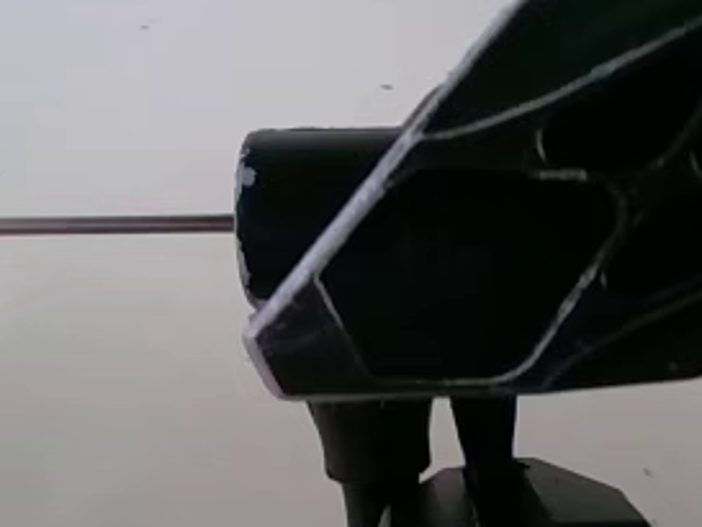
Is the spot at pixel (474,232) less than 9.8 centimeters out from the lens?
yes

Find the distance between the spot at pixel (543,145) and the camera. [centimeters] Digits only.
6.0

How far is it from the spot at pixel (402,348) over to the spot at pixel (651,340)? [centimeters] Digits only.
1.6

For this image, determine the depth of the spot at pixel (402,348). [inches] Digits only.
2.6

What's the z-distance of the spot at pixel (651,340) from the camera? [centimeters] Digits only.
6.4

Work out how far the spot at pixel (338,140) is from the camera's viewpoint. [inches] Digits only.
3.3

